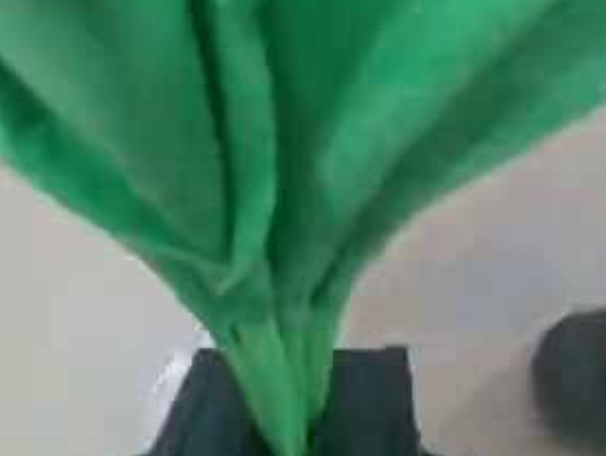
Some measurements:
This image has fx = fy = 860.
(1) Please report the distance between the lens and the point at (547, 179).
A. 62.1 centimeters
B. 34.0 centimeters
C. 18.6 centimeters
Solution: A
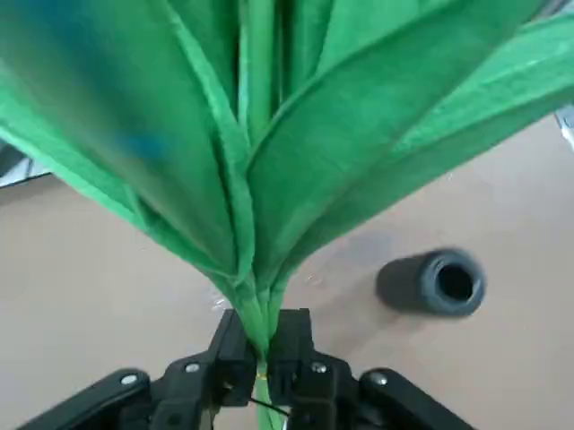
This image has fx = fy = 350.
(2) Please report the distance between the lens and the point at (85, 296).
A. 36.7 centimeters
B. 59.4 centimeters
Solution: B
